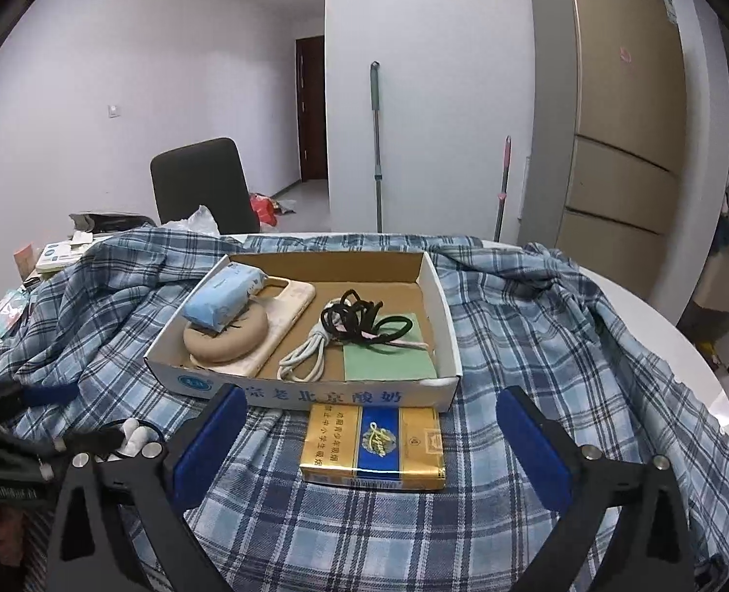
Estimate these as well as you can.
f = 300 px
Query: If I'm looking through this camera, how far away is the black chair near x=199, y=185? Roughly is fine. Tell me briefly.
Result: The distance between the lens and the black chair near x=199, y=185 is 0.92 meters.
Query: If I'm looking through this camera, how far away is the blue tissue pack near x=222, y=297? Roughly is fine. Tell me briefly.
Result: The distance between the lens and the blue tissue pack near x=222, y=297 is 0.23 meters.
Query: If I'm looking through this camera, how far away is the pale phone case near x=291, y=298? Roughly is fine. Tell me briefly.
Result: The distance between the lens and the pale phone case near x=291, y=298 is 0.31 meters.
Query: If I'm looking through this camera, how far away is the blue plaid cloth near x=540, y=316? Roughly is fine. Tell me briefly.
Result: The distance between the lens and the blue plaid cloth near x=540, y=316 is 0.28 meters.
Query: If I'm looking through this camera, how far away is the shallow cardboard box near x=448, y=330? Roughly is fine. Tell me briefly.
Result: The distance between the lens and the shallow cardboard box near x=448, y=330 is 0.22 meters.
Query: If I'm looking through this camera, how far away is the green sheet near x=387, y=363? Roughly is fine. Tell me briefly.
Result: The distance between the lens and the green sheet near x=387, y=363 is 0.23 meters.
